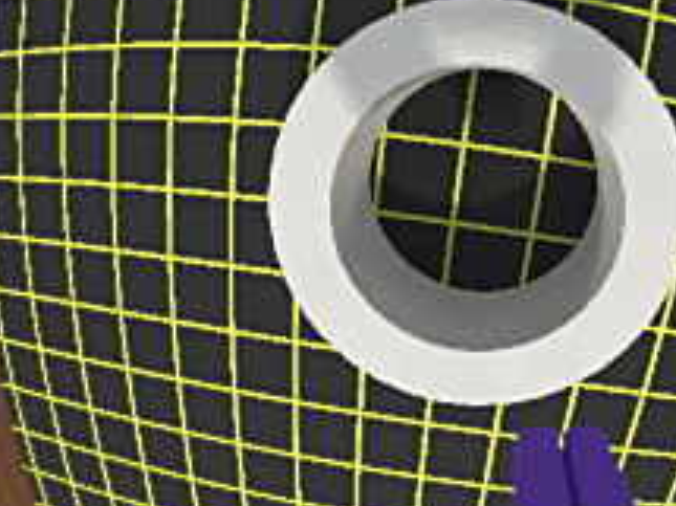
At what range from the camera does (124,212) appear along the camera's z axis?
0.753ft

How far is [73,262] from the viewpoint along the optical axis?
24.3 cm

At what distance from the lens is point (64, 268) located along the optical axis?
0.807ft

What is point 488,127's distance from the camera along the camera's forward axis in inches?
7.27

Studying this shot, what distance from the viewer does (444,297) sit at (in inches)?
7.60
